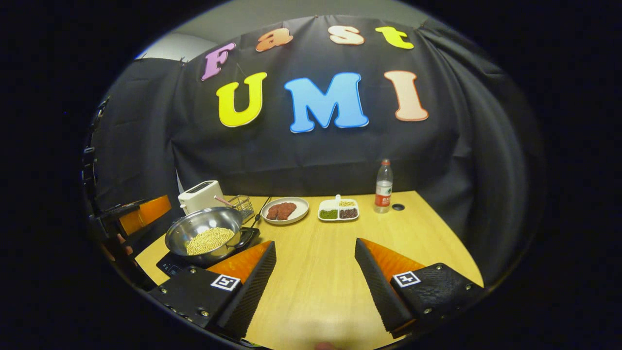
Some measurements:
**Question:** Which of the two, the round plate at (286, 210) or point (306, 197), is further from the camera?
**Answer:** point (306, 197)

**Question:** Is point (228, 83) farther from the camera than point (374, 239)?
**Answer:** yes

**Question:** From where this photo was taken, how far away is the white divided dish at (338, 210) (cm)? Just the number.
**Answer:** 60.4

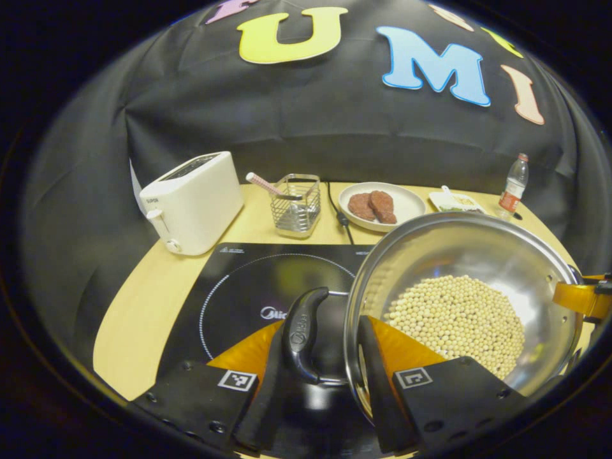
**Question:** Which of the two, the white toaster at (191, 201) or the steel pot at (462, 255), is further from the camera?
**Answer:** white toaster

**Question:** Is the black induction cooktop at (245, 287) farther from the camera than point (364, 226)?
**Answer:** no

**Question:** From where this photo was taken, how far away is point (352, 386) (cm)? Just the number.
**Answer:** 8.2

